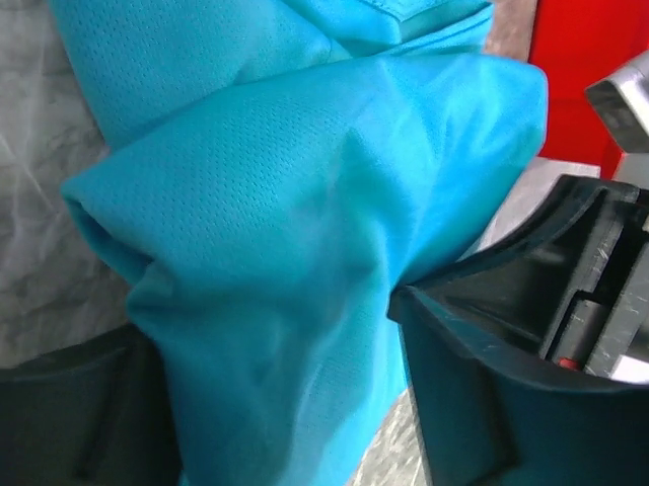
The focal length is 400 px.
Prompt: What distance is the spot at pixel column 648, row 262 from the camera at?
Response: The z-distance from the camera to the spot at pixel column 648, row 262 is 15.7 cm.

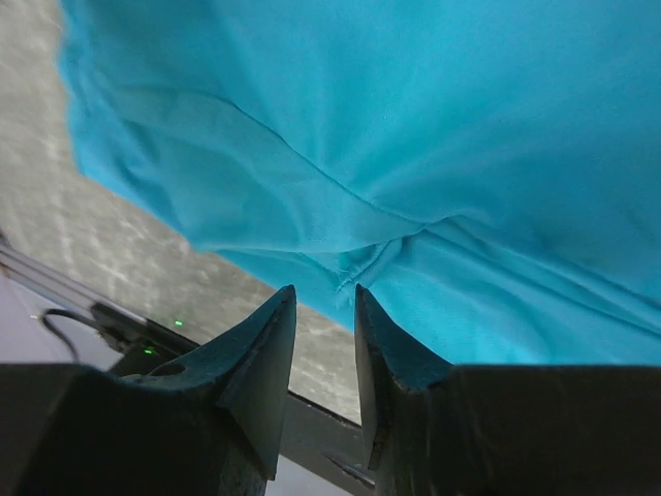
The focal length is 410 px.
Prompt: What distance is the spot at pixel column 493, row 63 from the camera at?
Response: The z-distance from the camera to the spot at pixel column 493, row 63 is 12.9 cm.

